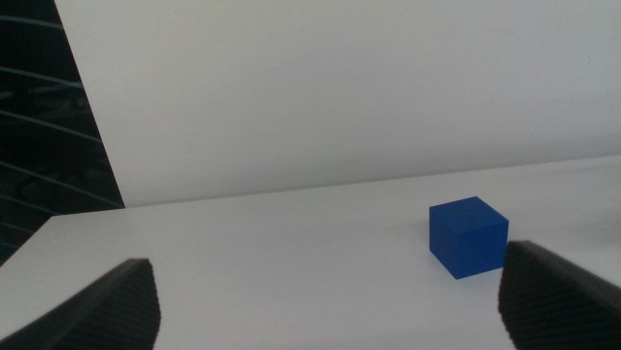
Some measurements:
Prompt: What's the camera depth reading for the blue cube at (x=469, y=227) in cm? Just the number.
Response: 38.9

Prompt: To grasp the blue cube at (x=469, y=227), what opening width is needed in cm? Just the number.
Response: 7.5

